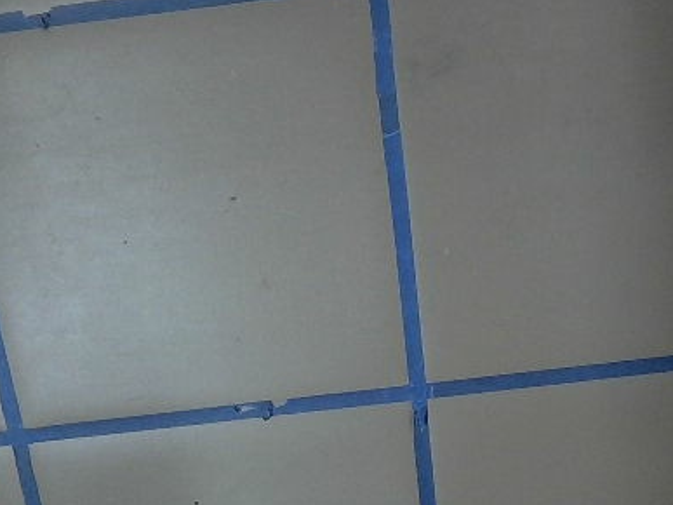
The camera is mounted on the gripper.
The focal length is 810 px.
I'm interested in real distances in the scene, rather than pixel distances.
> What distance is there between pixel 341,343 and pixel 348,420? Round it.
about 5 centimetres
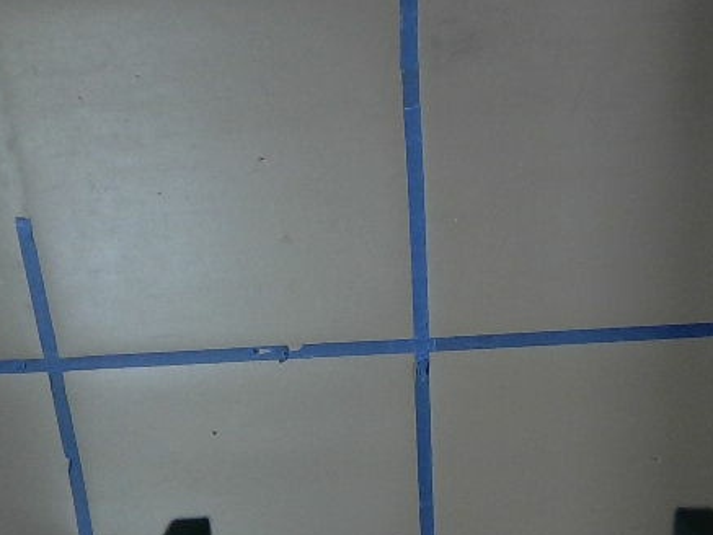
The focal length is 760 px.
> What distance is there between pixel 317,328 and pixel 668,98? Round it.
about 26 centimetres
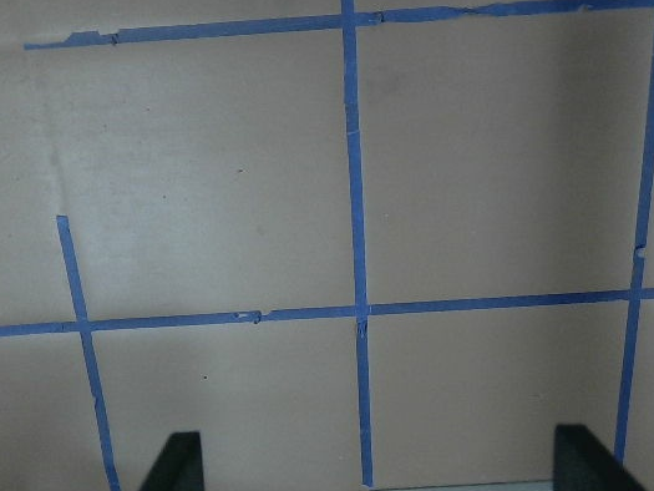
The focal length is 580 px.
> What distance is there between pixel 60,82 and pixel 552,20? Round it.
about 38 centimetres
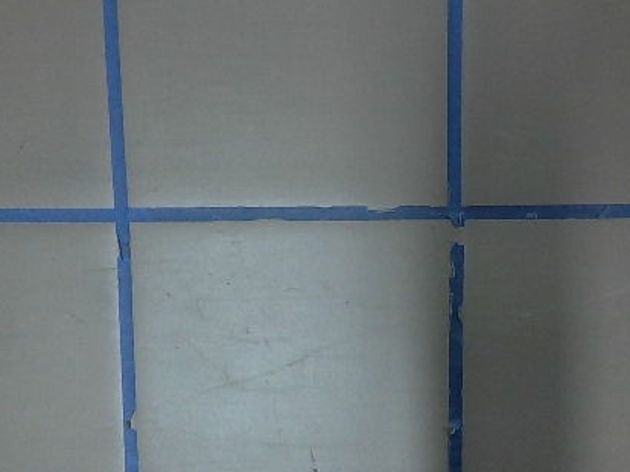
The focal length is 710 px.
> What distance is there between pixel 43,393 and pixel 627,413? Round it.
about 43 centimetres
